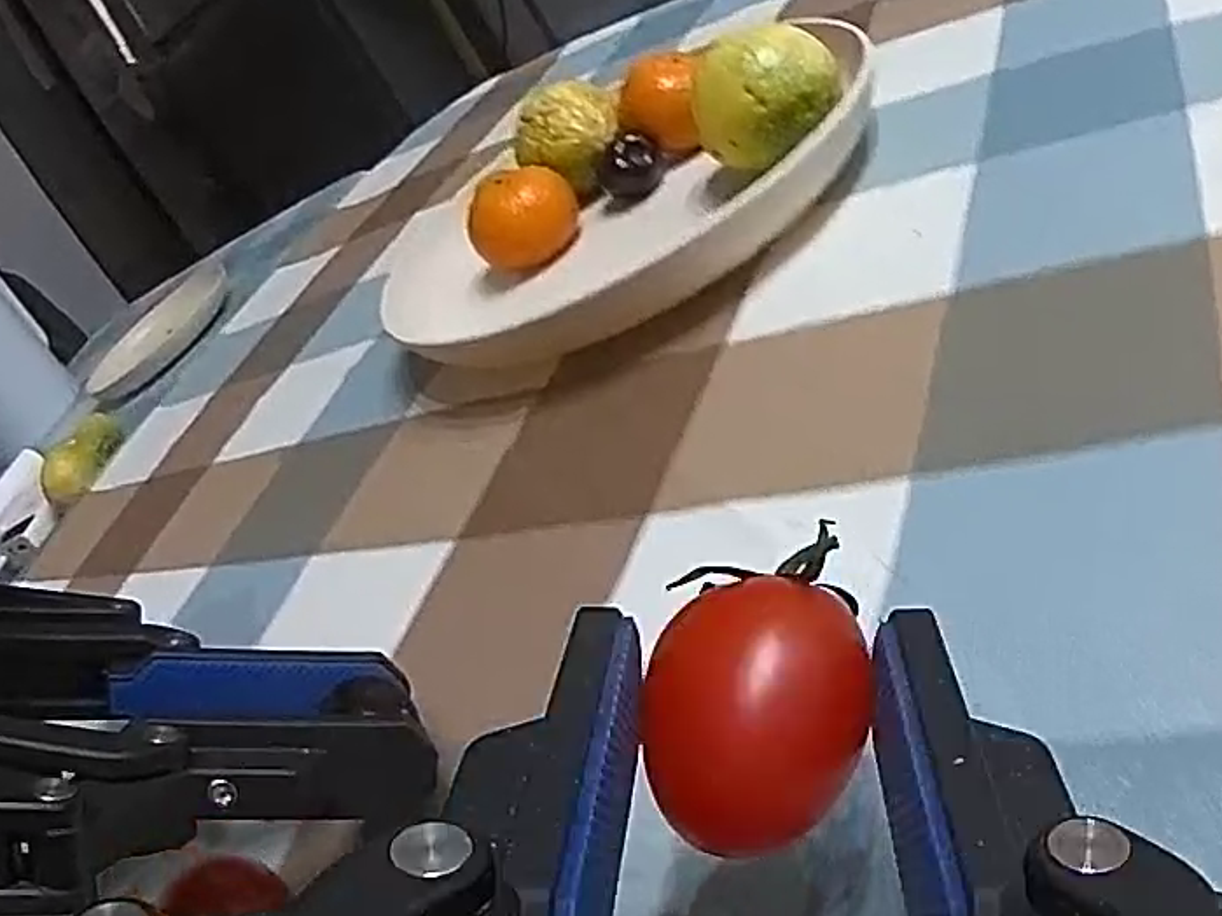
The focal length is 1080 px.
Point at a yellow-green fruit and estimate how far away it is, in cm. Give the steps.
Location: (764, 86)
Opposite edges: (702, 141), (817, 37)
Size in the image = √((817 - 702)² + (141 - 37)²) = 155 px
True size ≈ 5.1 cm
Distance = focal length × true size / size in the image = 1080 × 5.1 / 155 = 35.5 cm
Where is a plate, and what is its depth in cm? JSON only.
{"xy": [180, 315], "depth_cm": 99.9}
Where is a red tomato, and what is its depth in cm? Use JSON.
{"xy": [754, 686], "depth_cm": 11.3}
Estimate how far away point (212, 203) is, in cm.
253.2
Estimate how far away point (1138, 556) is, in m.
0.176
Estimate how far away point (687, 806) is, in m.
0.116
